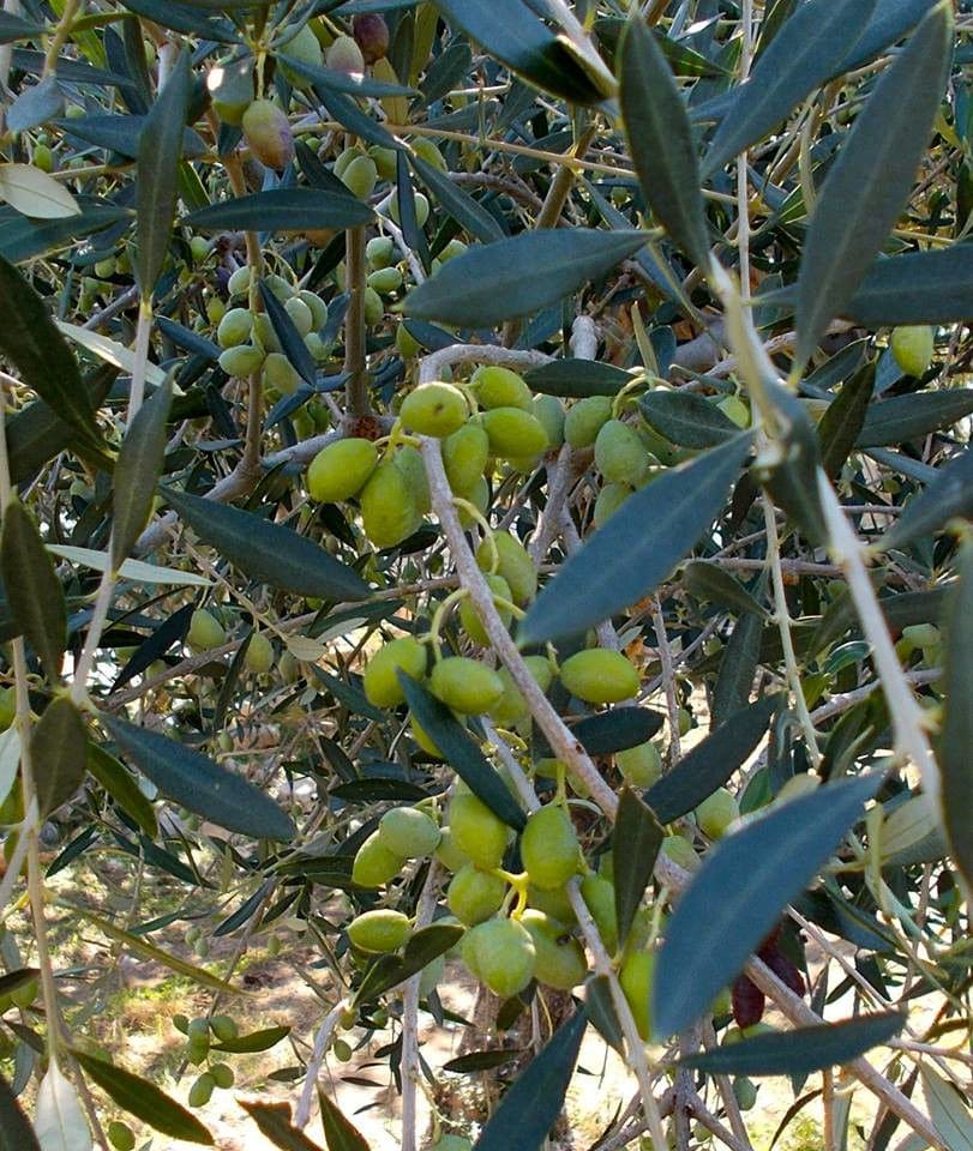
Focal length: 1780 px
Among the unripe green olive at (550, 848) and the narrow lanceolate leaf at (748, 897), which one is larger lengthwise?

the narrow lanceolate leaf

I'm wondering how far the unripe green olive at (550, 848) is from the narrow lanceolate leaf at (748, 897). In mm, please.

about 112 millimetres

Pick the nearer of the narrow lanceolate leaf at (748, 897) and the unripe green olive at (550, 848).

the narrow lanceolate leaf

